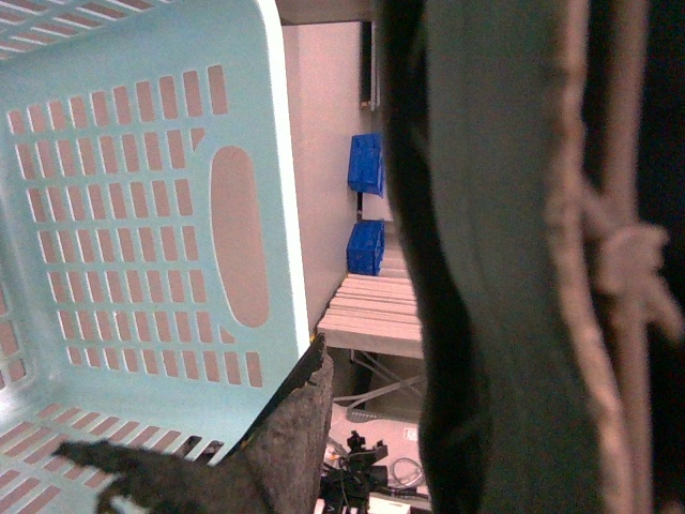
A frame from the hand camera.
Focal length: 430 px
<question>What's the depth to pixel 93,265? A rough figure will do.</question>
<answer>11 inches</answer>
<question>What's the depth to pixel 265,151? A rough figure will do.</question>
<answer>9 inches</answer>
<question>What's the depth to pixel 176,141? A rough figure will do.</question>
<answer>10 inches</answer>
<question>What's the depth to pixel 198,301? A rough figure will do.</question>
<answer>11 inches</answer>
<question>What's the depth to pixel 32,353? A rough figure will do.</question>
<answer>12 inches</answer>
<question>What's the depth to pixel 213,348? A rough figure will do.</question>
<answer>11 inches</answer>
